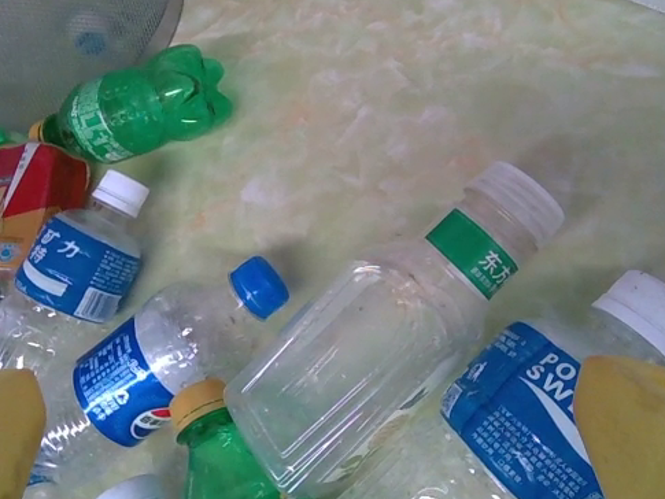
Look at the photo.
If the photo were rotated 90 degrees clockwise, which would be further left: the green bottle located at (118, 117) or the white cap located at (639, 299)?
=> the white cap
Reading the image from its right edge, does the white cap located at (639, 299) come later than the green bottle located at (118, 117)?
=> no
If the Pocari Sweat bottle located at (502, 447) is the target, which direction of camera turn would correct the aim, left or right?
=> right
Camera's view: is leftward or rightward the way to push the white cap located at (639, 299) so it ends up touching the blue-capped bottle located at (194, 333)?
=> leftward
If a depth image from this camera shows near things brighter, would the Pocari Sweat bottle located at (502, 447) appear brighter than the green bottle located at (118, 117)?
=> yes
If a loop walks image rows from top to bottom, which of the Pocari Sweat bottle located at (502, 447) or the blue-capped bottle located at (194, 333) does it hit last?
=> the Pocari Sweat bottle
